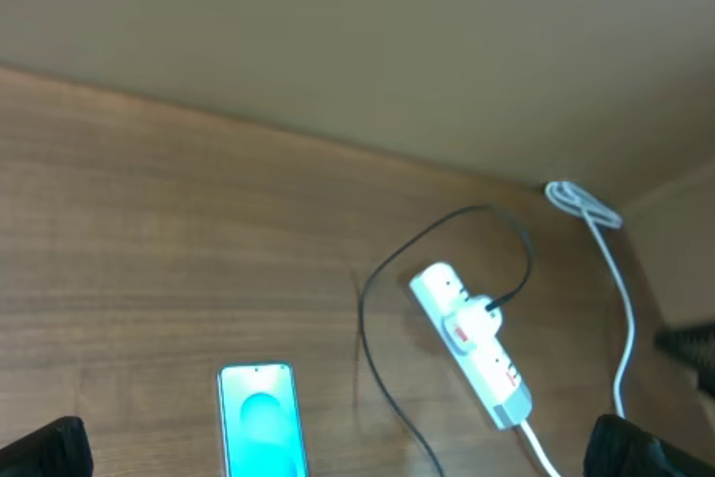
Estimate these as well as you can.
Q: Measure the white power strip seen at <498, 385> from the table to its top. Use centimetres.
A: 2.8 cm.
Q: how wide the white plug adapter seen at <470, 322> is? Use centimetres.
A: 5.7 cm.
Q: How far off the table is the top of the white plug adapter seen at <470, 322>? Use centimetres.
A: 6.1 cm.
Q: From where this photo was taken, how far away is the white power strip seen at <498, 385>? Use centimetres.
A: 58.5 cm.
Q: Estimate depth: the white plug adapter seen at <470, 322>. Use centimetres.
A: 56.3 cm.
